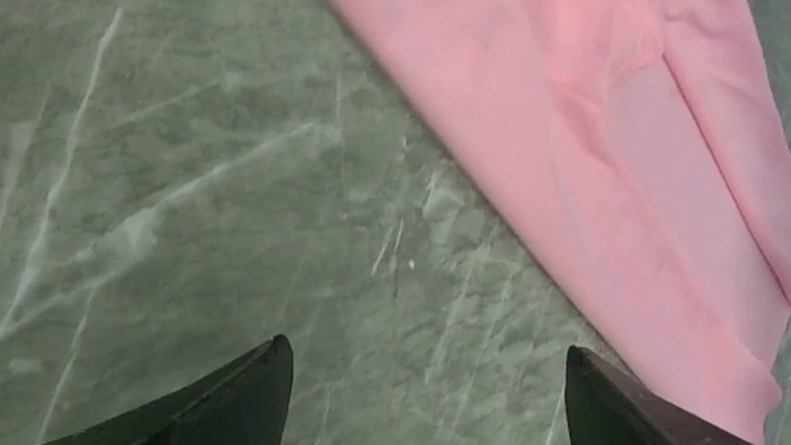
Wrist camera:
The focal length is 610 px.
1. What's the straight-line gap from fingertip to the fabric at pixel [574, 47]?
25.6 cm.
